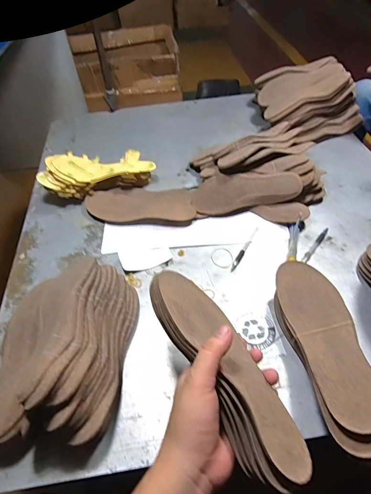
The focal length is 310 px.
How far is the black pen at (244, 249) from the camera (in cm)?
62.9
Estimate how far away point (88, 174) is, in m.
0.71
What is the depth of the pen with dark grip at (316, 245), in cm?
63.0
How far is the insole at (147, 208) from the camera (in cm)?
70.3
